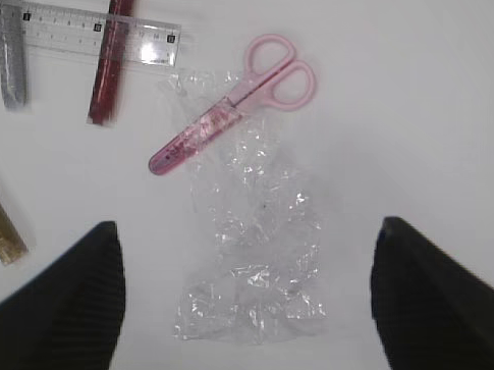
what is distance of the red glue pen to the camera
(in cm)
32.8 cm
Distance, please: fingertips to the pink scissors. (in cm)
21.0 cm
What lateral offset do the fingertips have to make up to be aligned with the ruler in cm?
left 11.1 cm
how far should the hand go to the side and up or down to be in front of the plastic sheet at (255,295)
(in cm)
right 0.8 cm; down 15.1 cm
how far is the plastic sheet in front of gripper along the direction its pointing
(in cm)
14.3 cm
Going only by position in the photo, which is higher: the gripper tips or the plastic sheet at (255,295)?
the gripper tips
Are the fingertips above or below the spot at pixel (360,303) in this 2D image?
above
